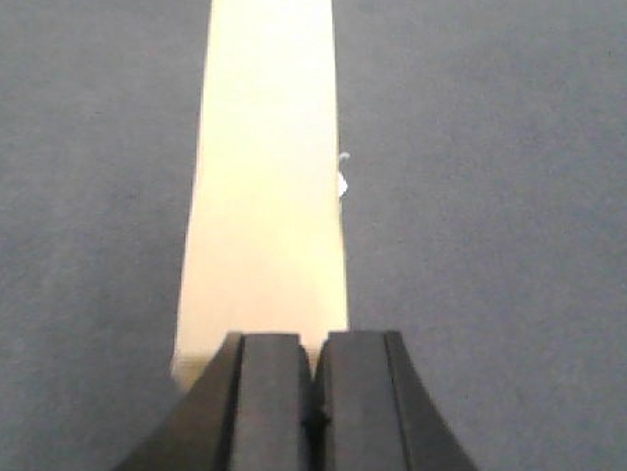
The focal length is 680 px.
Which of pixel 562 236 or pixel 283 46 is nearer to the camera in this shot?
pixel 283 46

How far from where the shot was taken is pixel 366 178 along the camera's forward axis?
0.433 metres

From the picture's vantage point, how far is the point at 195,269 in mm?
147

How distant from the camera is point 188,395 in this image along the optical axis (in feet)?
0.328

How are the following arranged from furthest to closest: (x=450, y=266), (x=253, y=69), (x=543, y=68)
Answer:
(x=543, y=68), (x=450, y=266), (x=253, y=69)

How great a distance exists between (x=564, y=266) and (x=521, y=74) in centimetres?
15.6

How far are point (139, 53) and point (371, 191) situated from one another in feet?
0.658

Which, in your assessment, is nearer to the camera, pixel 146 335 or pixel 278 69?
pixel 278 69

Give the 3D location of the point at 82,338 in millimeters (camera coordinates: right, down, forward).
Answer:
(-124, 55, 371)

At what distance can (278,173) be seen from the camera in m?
0.165

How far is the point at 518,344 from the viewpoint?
37.7 centimetres

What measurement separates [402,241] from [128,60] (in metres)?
0.237

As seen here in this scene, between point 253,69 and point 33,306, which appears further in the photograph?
point 33,306

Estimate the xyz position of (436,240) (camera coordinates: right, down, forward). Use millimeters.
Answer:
(74, 3, 410)

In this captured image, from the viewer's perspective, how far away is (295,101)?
0.578 ft

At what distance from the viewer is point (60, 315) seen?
378 millimetres

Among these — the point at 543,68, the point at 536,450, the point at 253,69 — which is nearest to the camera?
the point at 253,69

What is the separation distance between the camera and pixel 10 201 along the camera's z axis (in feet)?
1.363

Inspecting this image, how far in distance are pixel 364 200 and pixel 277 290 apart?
0.284 metres

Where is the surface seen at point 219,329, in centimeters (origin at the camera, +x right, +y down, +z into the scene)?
(-1.9, 1.9, 13.7)

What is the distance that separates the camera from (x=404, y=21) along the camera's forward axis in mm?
511

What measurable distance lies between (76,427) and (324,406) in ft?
0.935

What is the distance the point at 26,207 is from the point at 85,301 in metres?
0.078
